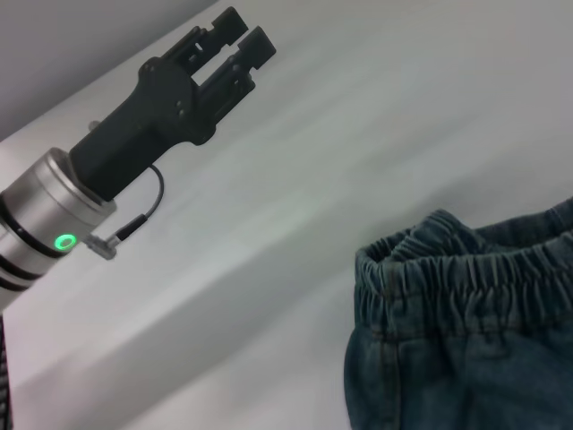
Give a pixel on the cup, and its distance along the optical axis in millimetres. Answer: cup not visible
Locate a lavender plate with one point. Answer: not visible
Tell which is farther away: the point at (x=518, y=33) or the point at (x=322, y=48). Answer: point at (x=322, y=48)
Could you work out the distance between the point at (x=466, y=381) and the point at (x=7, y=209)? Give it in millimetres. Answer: 282
